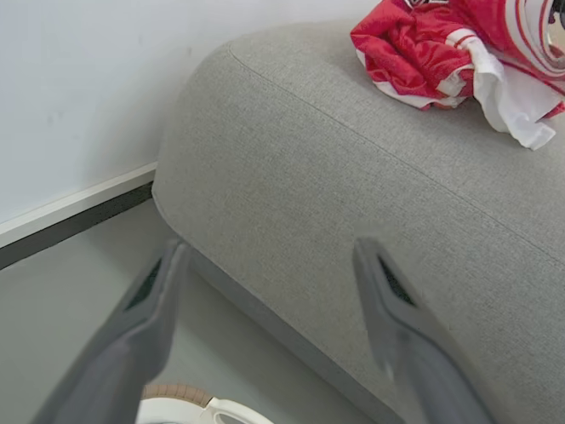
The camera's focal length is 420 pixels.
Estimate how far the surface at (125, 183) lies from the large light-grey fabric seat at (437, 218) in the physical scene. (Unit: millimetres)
451 mm.

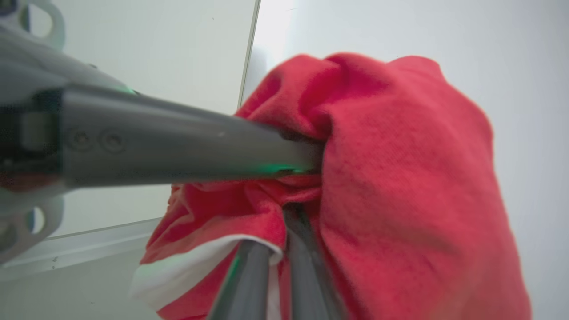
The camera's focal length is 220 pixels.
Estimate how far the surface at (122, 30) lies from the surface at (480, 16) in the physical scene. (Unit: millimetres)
694 mm.

